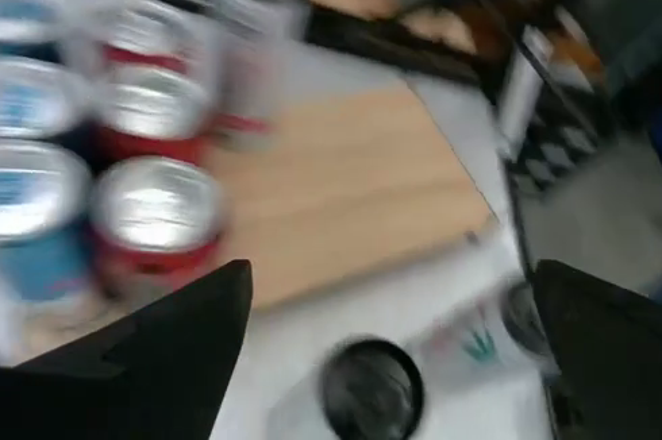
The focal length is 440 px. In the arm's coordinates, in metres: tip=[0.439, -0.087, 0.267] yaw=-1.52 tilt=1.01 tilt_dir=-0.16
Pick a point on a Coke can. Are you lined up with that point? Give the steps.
Coke can: at (143, 33)
Going straight down, the gripper lands at: (251, 433)
Error right in the image ≈ -0.113 m
Error up in the image ≈ 0.193 m
Image right, in the arm's axes = (cos(yaw), sin(yaw)) = (cos(-1.52), sin(-1.52)) = (0.051, -0.999)
Image up, in the arm's axes = (-sin(yaw), cos(yaw)) = (0.999, 0.051)
Move = error right × image right + error up × image up = -0.113 × (0.051, -0.999) + 0.193 × (0.999, 0.051) = (0.187, 0.123) m
Target = tip + move = (0.439, -0.087) + (0.187, 0.123) = (0.626, 0.036) m
Distance to move = √(0.187² + 0.123²) = 0.224 m
Lined up (within 0.02 m)? 0.224 ≥ 0.02, so no
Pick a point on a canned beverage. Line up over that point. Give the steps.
Canned beverage: at (158, 215)
Going straight down, the gripper lands at: (251, 433)
Error right in the image ≈ -0.075 m
Error up in the image ≈ 0.069 m
Image right, in the arm's axes = (cos(yaw), sin(yaw)) = (cos(-1.52), sin(-1.52)) = (0.051, -0.999)
Image up, in the arm's axes = (-sin(yaw), cos(yaw)) = (0.999, 0.051)
Move = error right × image right + error up × image up = -0.075 × (0.051, -0.999) + 0.069 × (0.999, 0.051) = (0.065, 0.078) m
Target = tip + move = (0.439, -0.087) + (0.065, 0.078) = (0.504, -0.009) m
Distance to move = √(0.065² + 0.078²) = 0.102 m
Lined up already (within 0.02 m)? 0.102 ≥ 0.02, so no
